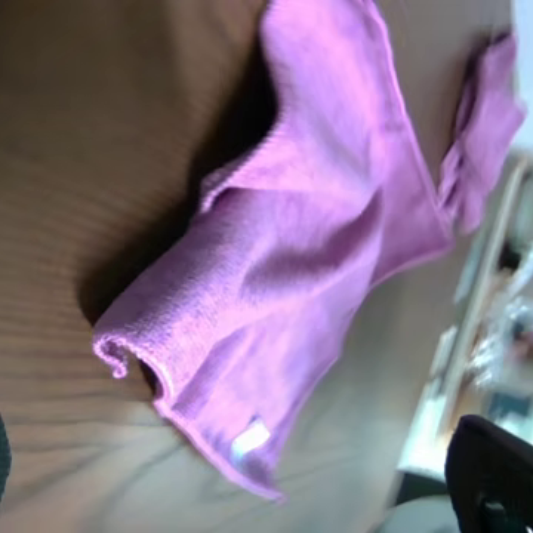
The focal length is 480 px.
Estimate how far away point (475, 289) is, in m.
1.151
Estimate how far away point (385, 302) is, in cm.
50.3
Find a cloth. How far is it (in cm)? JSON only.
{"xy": [323, 215], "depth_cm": 31.5}
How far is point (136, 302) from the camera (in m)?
0.163
